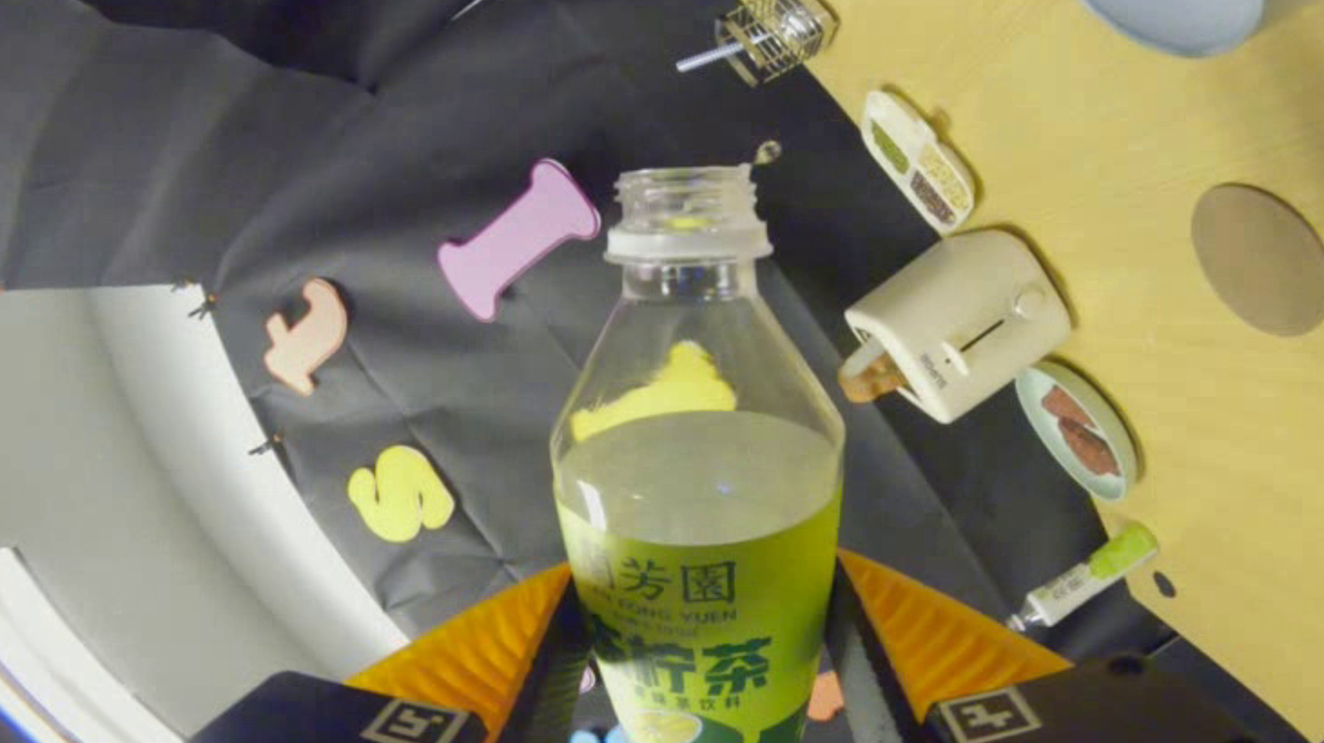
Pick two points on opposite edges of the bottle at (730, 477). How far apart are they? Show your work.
True size ≈ 5.1 cm
Edges: (555, 477), (840, 477)
Size in pixels = 840 - 555 = 285 px
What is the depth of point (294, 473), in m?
0.999
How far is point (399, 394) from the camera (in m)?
0.952
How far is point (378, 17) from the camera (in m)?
0.718
